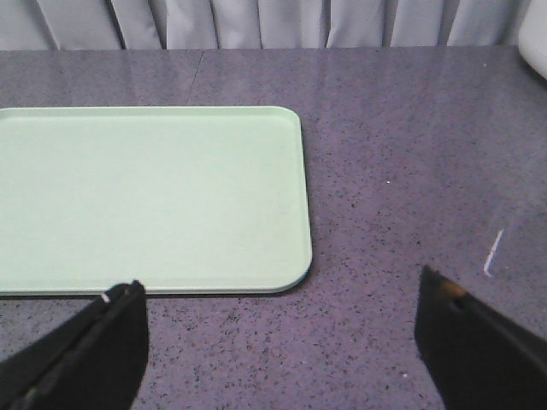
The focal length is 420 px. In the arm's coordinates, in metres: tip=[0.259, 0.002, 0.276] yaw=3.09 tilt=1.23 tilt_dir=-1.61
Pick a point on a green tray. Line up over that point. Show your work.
Green tray: pixel (146, 196)
Where the gripper would land: below the picture
Error right in the picture ≈ -0.129 m
Error up in the picture ≈ 0.238 m
Picture right, in the arm's axes = (cos(yaw), sin(yaw)) = (cos(3.09), sin(3.09)) = (-0.999, 0.052)
Picture up, in the arm's axes = (-sin(yaw), cos(yaw)) = (-0.052, -0.999)
Move = error right × picture right + error up × picture up = -0.129 × (-0.999, 0.052) + 0.238 × (-0.052, -0.999) = (0.116, -0.244) m
Target = tip + move = (0.259, 0.002) + (0.116, -0.244) = (0.375, -0.242) m
Length of the move = √(0.116² + (-0.244)²) = 0.270 m
Lined up before the move (within 0.02 m)? 0.270 ≥ 0.02, so no
